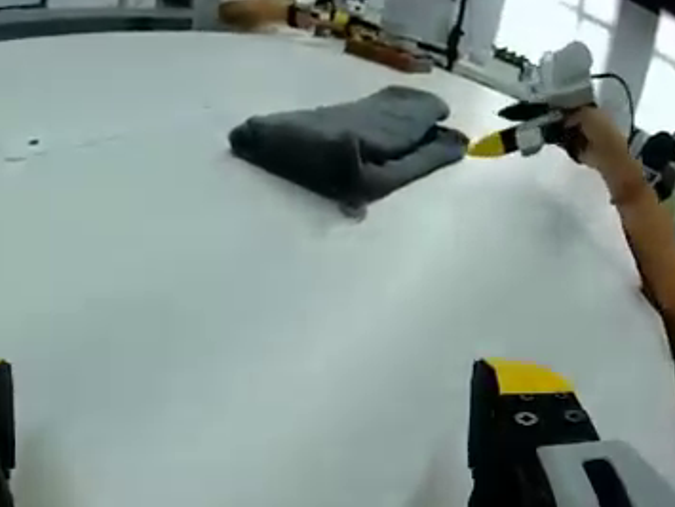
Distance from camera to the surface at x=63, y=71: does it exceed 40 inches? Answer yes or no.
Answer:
No.
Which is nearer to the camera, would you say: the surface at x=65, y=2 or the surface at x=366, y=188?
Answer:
Going with the surface at x=366, y=188.
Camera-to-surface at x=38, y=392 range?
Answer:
Its depth is about 4.9 inches.
